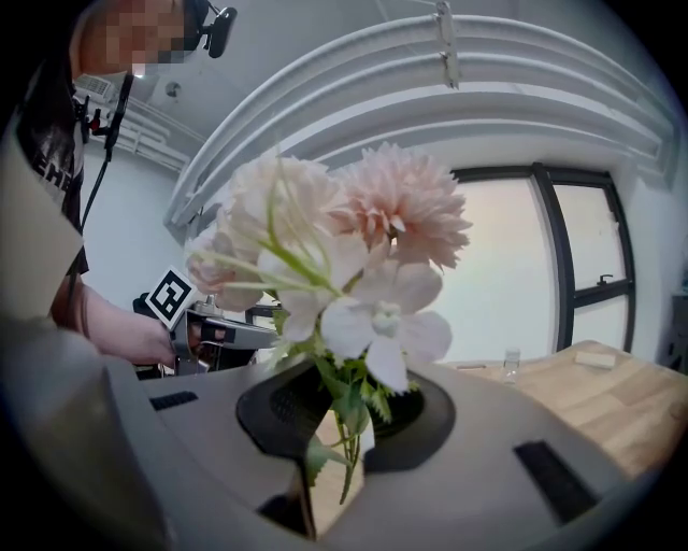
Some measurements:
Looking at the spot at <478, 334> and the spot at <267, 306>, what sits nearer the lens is the spot at <478, 334>.
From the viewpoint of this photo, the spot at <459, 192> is 34 inches away.
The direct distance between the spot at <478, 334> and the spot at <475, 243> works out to 21 inches.
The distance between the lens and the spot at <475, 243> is 32 inches.
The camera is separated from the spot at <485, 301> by 30 inches.
